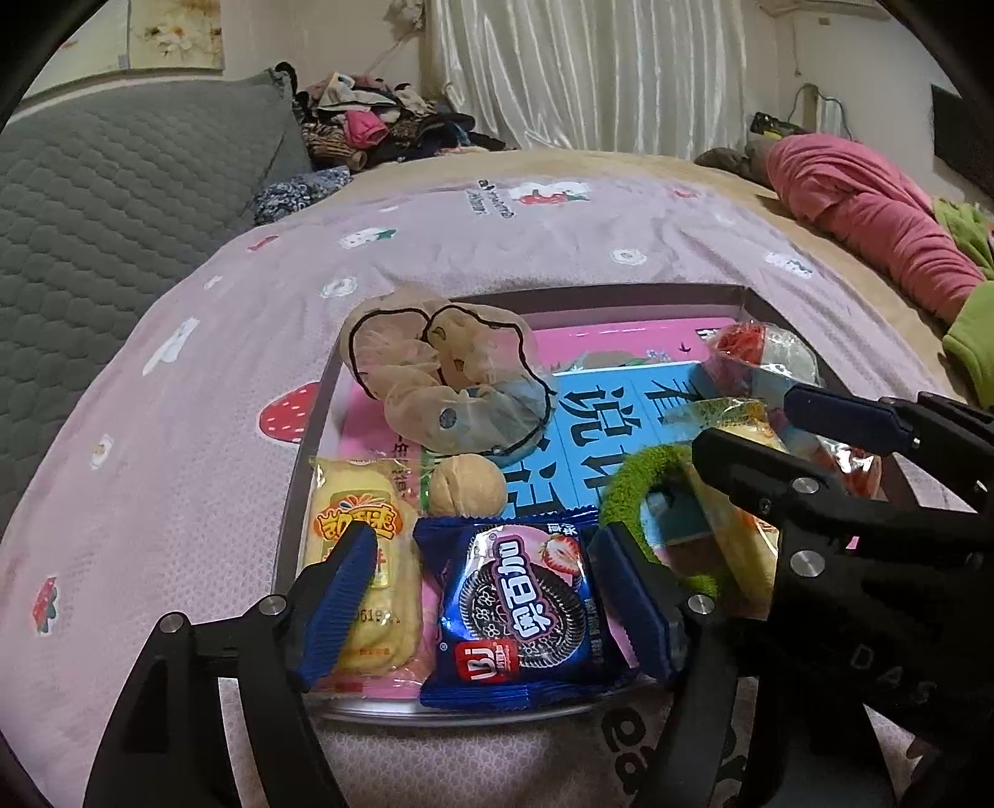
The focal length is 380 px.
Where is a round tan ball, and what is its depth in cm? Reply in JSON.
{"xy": [466, 485], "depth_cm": 14.7}
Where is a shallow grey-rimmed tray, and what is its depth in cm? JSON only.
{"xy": [309, 435], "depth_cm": 17.3}
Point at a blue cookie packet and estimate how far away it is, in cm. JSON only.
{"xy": [516, 610], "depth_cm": 11.2}
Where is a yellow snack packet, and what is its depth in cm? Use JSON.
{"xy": [396, 606], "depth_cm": 11.6}
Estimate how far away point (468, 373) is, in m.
0.187
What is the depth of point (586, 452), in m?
0.184
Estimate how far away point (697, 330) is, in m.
0.247
